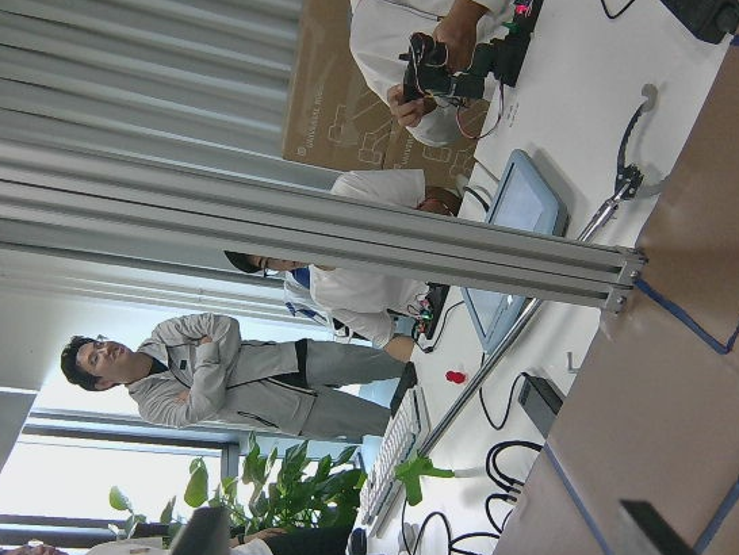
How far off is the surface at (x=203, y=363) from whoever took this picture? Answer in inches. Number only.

84.7

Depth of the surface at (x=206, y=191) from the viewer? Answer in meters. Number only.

0.537

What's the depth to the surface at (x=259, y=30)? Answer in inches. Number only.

123.5

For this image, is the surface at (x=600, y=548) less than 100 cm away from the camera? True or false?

True.

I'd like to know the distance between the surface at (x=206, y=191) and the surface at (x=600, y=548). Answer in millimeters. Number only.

529

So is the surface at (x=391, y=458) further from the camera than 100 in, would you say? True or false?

False.

